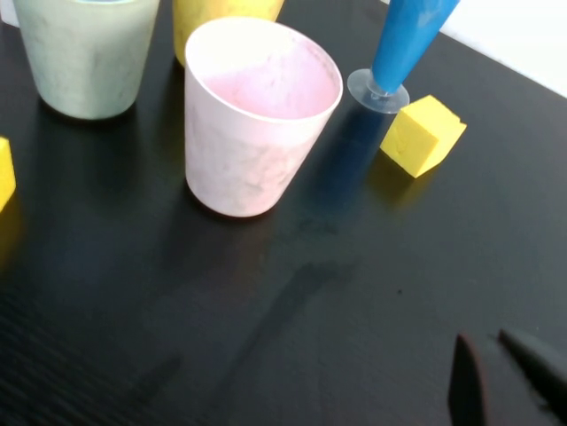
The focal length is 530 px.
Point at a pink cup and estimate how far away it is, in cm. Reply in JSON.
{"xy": [264, 86], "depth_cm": 31.0}
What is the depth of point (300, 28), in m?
0.462
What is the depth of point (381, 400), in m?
0.261
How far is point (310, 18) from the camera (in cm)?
47.5
